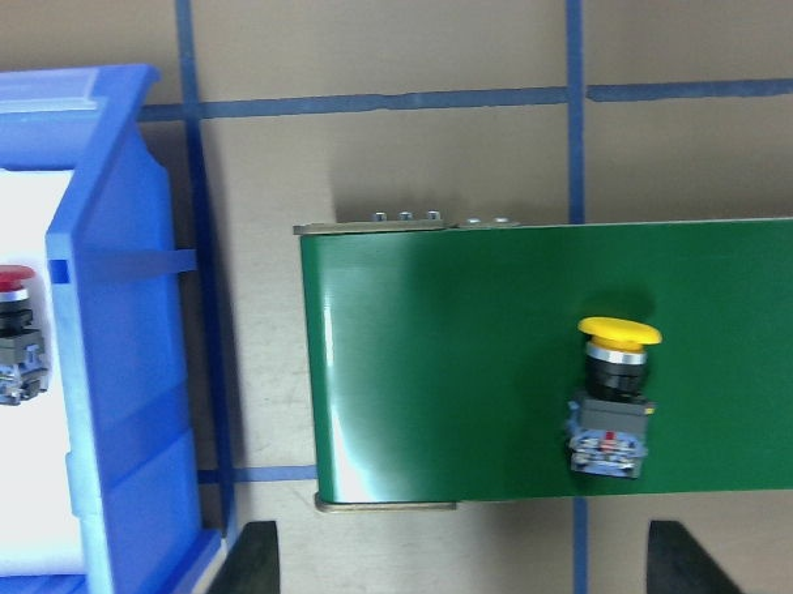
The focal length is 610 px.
Pointing the fingers straight at the red mushroom-capped push-button calls for a shift of 24.4 centimetres left and 6.0 centimetres up.
The range from the camera to the red mushroom-capped push-button is 34.1 centimetres.
